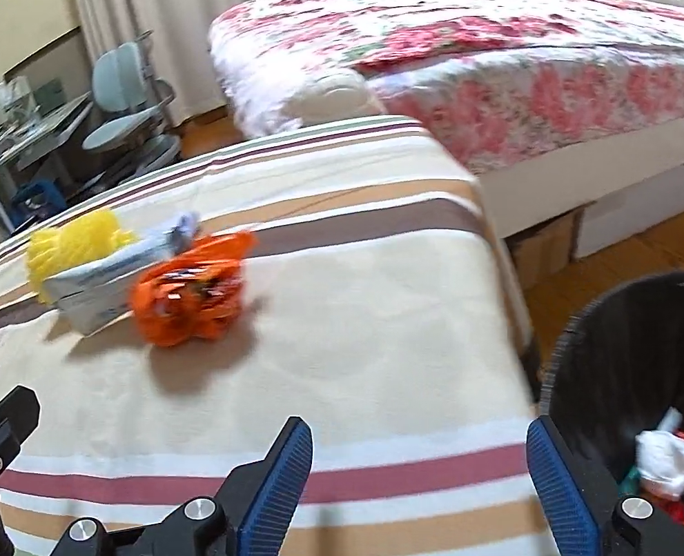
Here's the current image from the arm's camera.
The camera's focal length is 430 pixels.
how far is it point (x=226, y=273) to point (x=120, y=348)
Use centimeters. about 8.5 cm
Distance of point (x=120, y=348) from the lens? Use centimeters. about 20.4 cm
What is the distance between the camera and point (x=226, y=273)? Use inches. about 6.9 in
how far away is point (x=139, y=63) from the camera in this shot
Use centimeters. about 192.5 cm
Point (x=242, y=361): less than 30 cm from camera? yes
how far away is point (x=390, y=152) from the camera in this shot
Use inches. about 11.9 in
